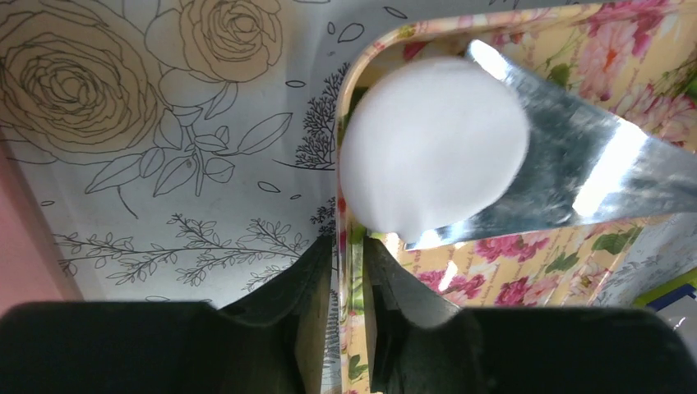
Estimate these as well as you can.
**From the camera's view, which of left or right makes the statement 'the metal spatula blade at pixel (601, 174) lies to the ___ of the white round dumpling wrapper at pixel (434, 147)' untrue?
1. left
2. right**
1. left

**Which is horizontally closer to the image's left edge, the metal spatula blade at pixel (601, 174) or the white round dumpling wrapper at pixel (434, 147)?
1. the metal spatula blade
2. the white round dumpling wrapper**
2. the white round dumpling wrapper

